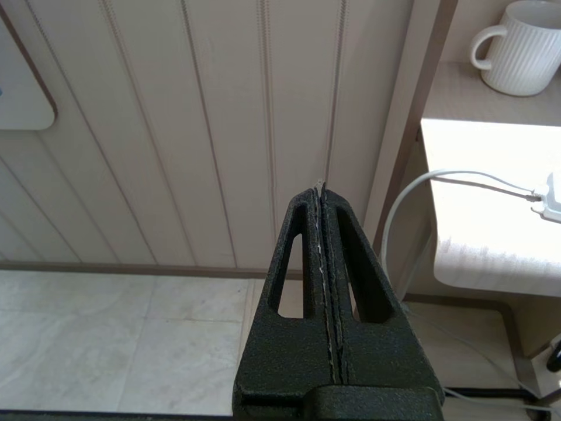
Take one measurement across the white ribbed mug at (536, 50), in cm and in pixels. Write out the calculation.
Physical span ≈ 9.4 cm
Edge pixels: (493, 26), (560, 64)
Span in pixels = √((560 - 493)² + (64 - 26)²) = 77 px
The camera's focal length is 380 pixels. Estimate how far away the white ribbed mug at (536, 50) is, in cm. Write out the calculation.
Depth = focal length × physical span / span in pixels = 380 × 9.4 / 77 = 46.4 cm
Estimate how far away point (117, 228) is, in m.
0.922
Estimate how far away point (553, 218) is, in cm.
36.1
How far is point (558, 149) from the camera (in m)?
0.419
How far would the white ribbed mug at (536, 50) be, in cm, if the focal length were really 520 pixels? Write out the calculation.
Depth = focal length × physical span / span in pixels = 520 × 9.4 / 77 = 63.5 cm
